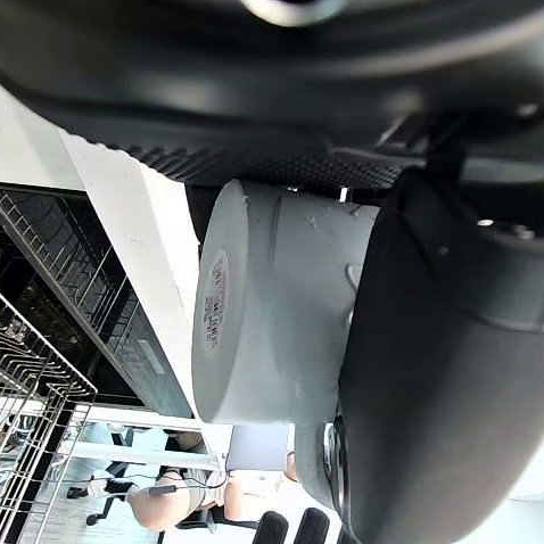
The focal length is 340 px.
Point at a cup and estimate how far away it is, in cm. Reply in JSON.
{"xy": [278, 305], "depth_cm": 7.3}
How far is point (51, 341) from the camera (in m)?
0.515
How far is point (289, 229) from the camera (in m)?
0.078
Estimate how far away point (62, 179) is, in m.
0.247
